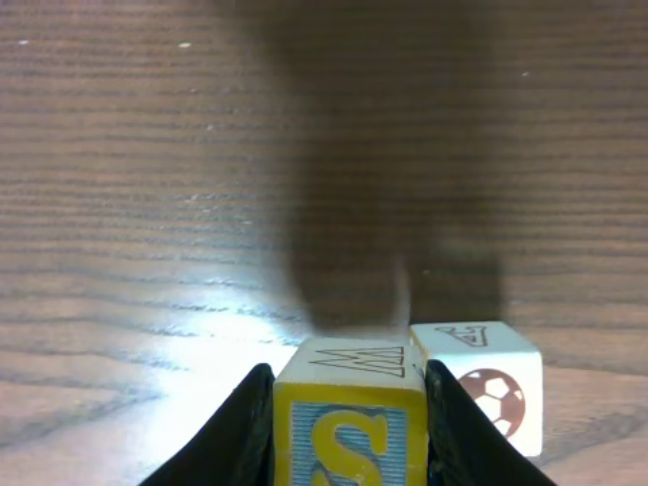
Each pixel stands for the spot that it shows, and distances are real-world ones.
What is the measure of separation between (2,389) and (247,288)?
90mm

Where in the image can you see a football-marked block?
(483,394)

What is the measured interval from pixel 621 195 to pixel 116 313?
16.8cm

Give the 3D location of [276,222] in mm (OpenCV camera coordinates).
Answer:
(-15, -7, 141)

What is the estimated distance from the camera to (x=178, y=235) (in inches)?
5.61

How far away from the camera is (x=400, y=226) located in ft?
0.46

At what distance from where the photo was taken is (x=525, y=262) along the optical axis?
13.9cm

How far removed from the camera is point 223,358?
146 mm

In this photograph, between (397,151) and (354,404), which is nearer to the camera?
(354,404)

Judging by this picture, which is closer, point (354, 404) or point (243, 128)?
point (354, 404)

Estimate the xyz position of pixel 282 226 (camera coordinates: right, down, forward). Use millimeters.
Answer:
(-13, -5, 141)

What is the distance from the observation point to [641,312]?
0.455 ft

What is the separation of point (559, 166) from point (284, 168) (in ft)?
0.29

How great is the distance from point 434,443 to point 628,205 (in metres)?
0.11

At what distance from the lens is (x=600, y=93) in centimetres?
13.3

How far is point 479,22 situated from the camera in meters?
0.13

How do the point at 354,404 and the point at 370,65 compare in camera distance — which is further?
the point at 370,65

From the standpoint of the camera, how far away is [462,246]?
0.14m
